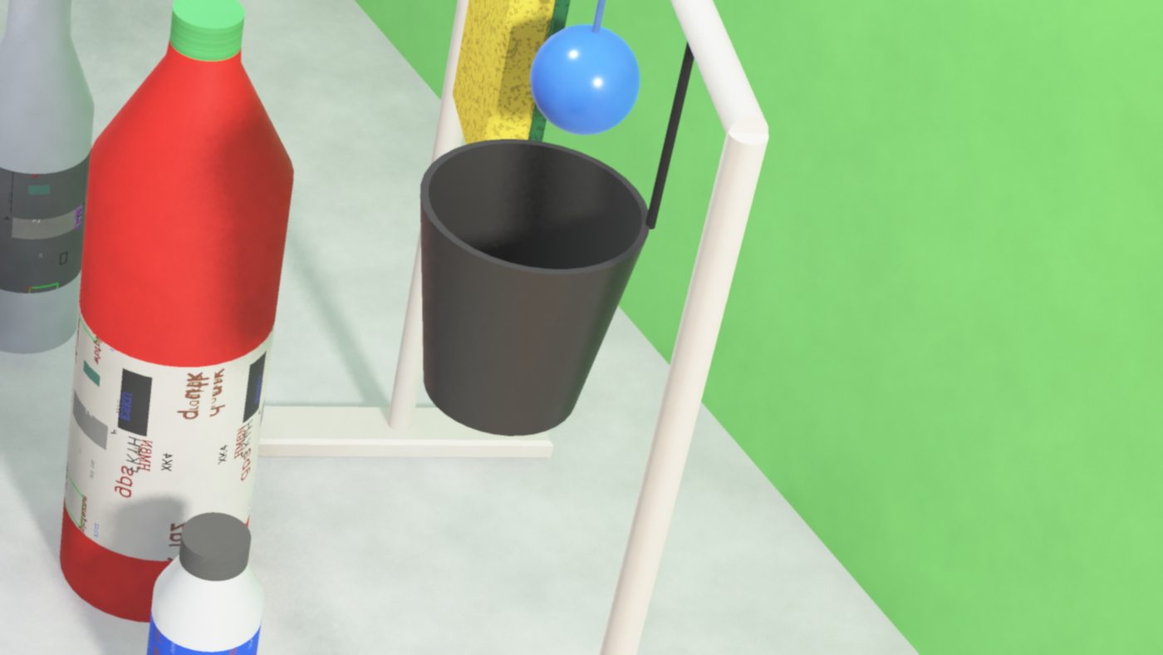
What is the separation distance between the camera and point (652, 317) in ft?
4.929

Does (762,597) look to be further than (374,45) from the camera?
No

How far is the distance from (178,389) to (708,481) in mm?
347

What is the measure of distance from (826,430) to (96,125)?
49.4 cm

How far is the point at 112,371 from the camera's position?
1.183 m

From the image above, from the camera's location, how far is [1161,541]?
1.169m

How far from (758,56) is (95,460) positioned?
397mm

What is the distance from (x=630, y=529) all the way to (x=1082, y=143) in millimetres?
333

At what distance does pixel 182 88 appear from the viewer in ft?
3.672

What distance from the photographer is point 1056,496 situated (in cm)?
122.6

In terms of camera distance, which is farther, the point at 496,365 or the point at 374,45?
the point at 374,45

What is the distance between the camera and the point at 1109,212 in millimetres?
1159

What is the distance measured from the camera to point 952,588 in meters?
1.307

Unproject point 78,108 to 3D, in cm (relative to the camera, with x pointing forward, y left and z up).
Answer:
(133.5, 25.1, 10.9)

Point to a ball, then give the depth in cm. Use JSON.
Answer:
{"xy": [585, 80], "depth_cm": 102.1}

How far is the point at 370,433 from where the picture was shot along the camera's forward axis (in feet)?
4.545

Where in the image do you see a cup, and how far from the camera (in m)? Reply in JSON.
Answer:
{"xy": [514, 316], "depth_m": 0.934}

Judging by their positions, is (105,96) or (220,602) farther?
(105,96)

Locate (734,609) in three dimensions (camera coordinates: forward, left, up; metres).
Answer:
(1.344, -0.077, -0.141)
